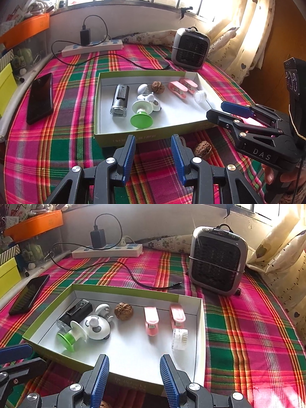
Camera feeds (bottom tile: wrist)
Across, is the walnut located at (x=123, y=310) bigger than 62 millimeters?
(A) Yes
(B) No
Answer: B
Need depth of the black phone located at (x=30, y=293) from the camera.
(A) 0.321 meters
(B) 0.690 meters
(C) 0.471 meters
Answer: A
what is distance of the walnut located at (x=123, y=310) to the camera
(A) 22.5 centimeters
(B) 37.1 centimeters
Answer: A
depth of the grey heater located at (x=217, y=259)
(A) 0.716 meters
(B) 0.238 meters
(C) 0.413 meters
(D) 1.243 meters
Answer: B
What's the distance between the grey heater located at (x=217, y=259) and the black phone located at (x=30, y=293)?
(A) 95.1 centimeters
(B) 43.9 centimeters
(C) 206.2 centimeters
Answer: B
